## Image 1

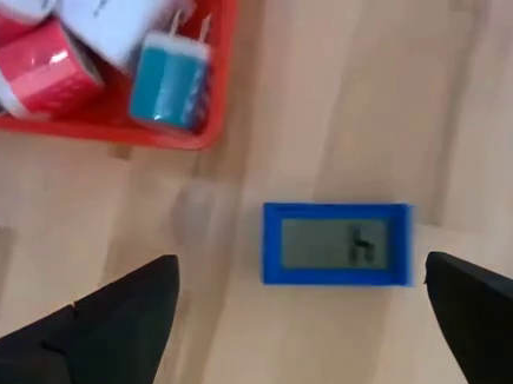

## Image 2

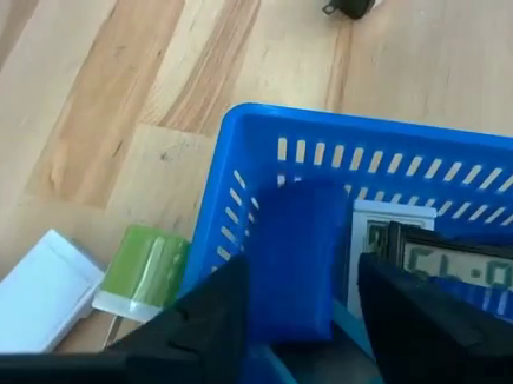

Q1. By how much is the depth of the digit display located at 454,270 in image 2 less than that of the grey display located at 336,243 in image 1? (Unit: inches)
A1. 1.0

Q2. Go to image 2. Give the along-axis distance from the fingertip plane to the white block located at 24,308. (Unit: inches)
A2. 1.3

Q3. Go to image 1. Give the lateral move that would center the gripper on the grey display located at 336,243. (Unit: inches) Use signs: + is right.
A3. 0.6

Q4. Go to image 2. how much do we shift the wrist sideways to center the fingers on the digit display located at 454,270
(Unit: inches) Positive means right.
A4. 2.2

